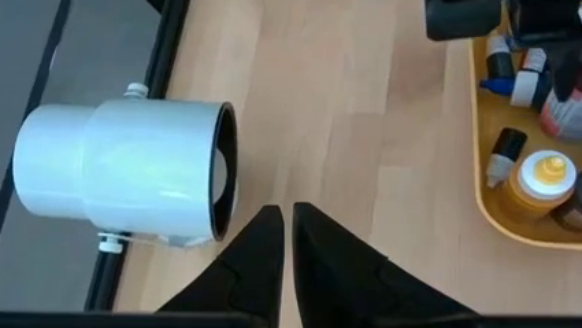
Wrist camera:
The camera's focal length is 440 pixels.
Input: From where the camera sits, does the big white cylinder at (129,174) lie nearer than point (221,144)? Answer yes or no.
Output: Yes
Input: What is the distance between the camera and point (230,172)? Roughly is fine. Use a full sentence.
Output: The distance between the lens and point (230,172) is 0.37 m.
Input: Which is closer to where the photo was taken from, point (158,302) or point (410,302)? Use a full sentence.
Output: Between point (158,302) and point (410,302), the one more in the foreground is point (410,302).
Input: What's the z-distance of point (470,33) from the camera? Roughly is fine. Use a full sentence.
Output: The distance from the camera to point (470,33) is 0.23 m.
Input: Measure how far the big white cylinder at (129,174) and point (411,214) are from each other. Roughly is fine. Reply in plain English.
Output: Straight-line distance, the big white cylinder at (129,174) to point (411,214): 0.23 m.
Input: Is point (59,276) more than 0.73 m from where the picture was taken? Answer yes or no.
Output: Yes
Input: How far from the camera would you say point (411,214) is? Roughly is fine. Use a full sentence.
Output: In camera coordinates, point (411,214) has a depth of 0.38 m.
